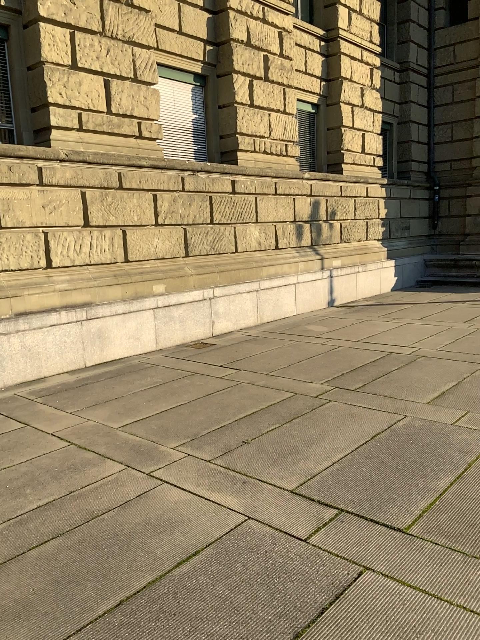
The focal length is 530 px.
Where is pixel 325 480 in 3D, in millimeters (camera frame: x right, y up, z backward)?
(558, -1083, -3445)

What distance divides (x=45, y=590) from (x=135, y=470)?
1.28 m

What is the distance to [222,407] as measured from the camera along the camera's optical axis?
4996mm

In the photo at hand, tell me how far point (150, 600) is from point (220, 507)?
0.84 meters

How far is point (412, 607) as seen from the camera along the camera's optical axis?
2.18 meters

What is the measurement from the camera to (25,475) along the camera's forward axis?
3.70m

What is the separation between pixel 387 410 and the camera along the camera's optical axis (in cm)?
467

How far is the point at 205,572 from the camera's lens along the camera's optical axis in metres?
2.55

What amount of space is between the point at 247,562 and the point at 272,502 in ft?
1.99

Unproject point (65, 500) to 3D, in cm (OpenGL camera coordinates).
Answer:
(-109, -118, -334)

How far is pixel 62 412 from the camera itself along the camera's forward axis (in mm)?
4938

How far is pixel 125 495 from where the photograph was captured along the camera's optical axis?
337 centimetres

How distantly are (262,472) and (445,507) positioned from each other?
1201 millimetres

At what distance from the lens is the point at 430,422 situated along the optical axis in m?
4.31

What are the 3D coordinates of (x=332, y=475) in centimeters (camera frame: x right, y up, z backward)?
(62, -107, -351)

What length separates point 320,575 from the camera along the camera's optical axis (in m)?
2.48
